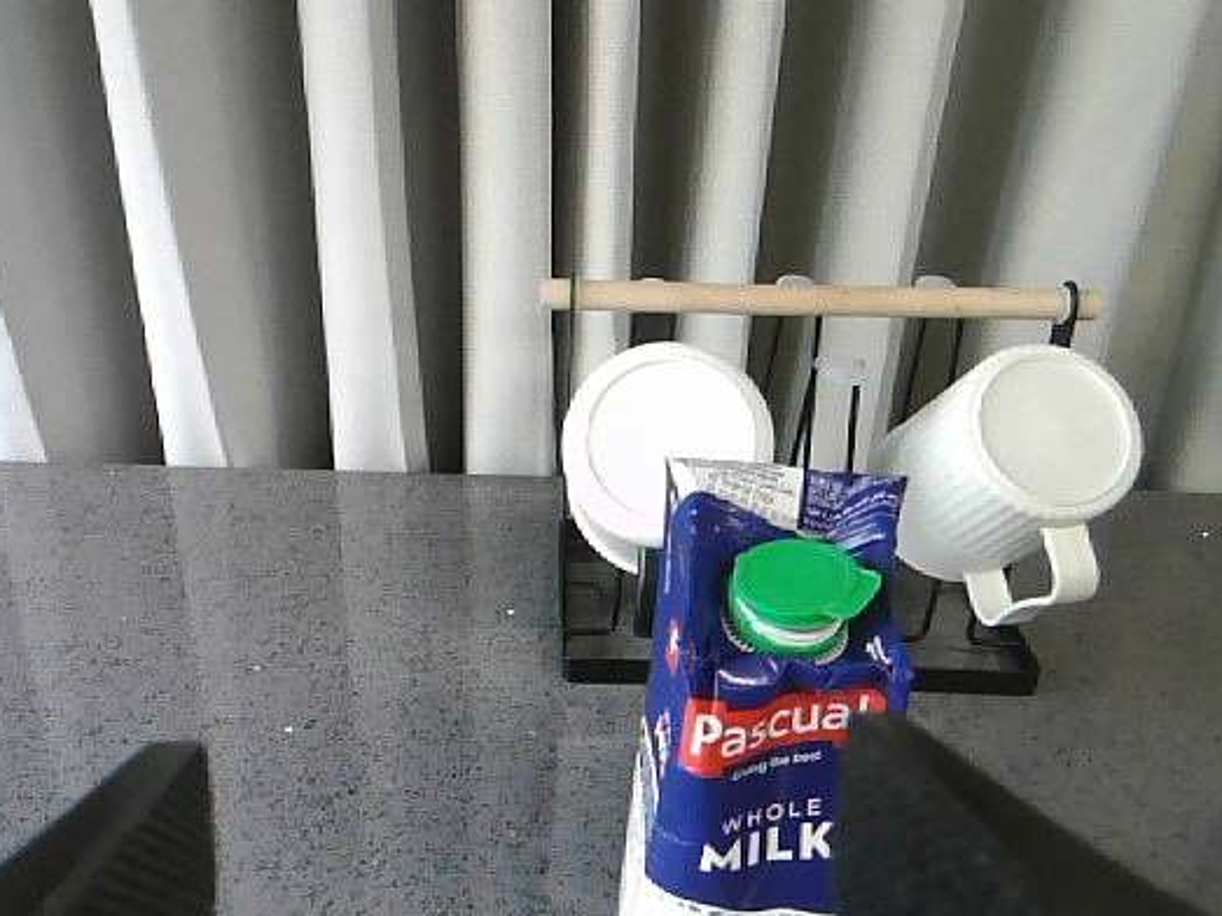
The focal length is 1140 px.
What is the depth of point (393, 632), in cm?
57.6
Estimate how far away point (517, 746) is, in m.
0.51
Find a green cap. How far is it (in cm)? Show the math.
Position in the image: (797, 585)
Endpoints: (730, 582), (863, 609)
Size in the image = √((863 - 730)² + (609 - 582)²) = 136 px
Actual size ≈ 3.2 cm
Distance = focal length × actual size / size in the image = 1140 × 3.2 / 136 = 26.8 cm
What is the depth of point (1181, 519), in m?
0.69
